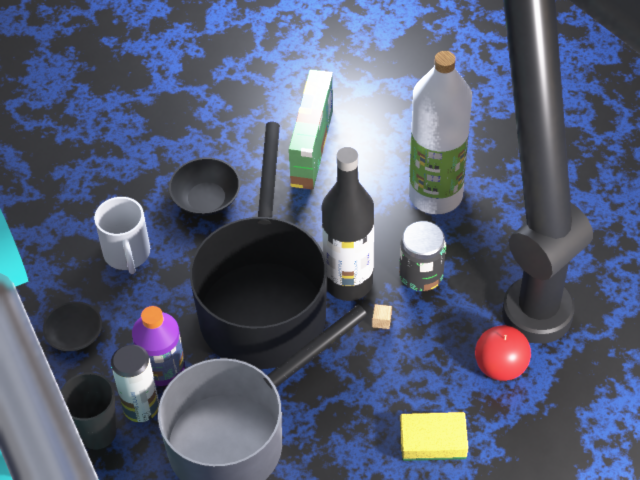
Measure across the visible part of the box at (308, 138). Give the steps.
Physical size ~ 19.6 cm
Endpoints: (296, 186), (325, 72)
Apparent size = sqrt((325 - 296)**2 + (186 - 72)**2) = 118 px
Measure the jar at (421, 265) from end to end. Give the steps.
Physical size ~ 10.9 cm
Endpoints: (420, 290), (424, 221)
Apparent size = sqrt((424 - 420)**2 + (290 - 221)**2) = 69 px
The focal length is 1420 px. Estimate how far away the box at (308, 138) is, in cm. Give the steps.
Depth = focal length * physical size / apparent size = 1420 * 19.6 / 118 = 235.9 cm
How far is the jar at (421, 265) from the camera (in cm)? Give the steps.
Depth = focal length * physical size / apparent size = 1420 * 10.9 / 69 = 224.3 cm
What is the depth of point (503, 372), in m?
2.045
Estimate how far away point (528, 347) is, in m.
2.059
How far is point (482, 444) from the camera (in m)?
2.028
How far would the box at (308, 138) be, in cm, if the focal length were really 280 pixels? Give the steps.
Depth = focal length * physical size / apparent size = 280 * 19.6 / 118 = 46.5 cm
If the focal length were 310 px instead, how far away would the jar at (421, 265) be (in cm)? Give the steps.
Depth = focal length * physical size / apparent size = 310 * 10.9 / 69 = 49.0 cm
